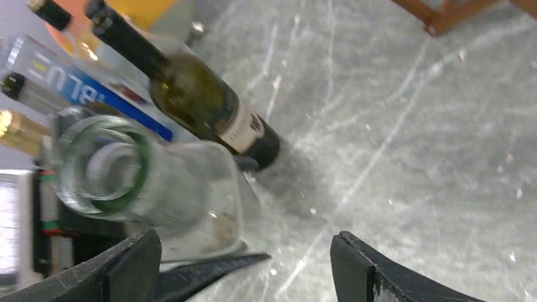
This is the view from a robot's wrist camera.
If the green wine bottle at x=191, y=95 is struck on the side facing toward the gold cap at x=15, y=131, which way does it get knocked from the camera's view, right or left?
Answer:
right
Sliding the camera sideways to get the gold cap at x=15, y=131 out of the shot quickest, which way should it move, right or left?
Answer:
right
